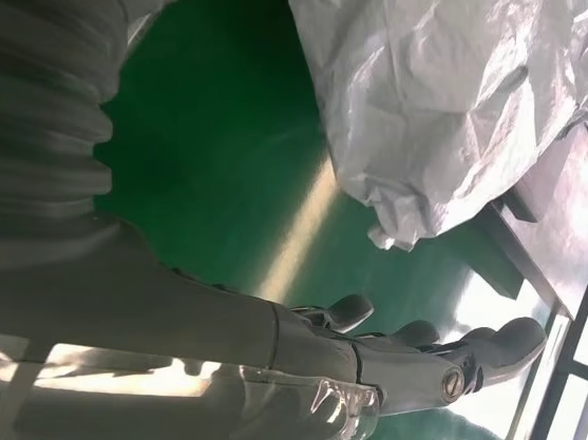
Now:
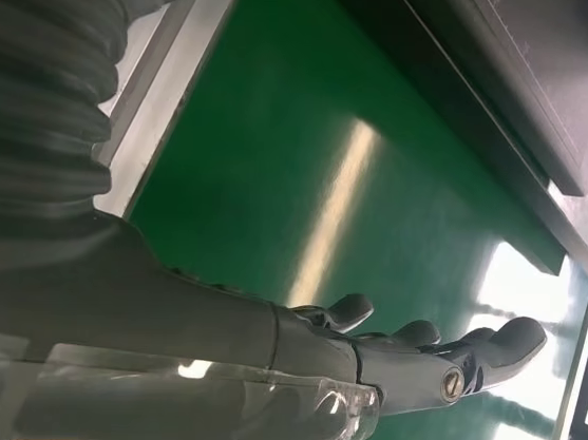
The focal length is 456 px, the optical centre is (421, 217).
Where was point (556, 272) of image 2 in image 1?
[514, 296]
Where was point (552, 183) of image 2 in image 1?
[506, 207]
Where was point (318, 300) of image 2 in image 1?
hidden
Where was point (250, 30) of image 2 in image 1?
[190, 24]
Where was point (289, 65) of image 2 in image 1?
[231, 64]
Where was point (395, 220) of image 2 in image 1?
[337, 230]
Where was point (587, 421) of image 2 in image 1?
out of view
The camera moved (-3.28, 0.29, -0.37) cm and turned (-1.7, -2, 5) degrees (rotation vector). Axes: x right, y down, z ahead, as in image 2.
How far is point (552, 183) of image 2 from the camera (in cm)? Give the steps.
In image 1: (506, 207)
Lens distortion: small
Without the rotation = (506, 207) rotated by (1.7, 2, -5) degrees = (521, 185)
Disparity in x = 521 − 552 = -31 px
Pixels from centre = 521 − 421 = 100 px
Depth = (focal length × move right − pixels from centre × move ahead) ÷ disparity = (456 × (-3.28) − 100 × (-0.37)) ÷ (-31) = (-1495.68 − (-37)) ÷ (-31) = -1458.68 ÷ (-31) = 47.1 cm
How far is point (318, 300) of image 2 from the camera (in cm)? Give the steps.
In image 1: hidden, so can't triangulate
Estimated depth ≈ 32.5 cm
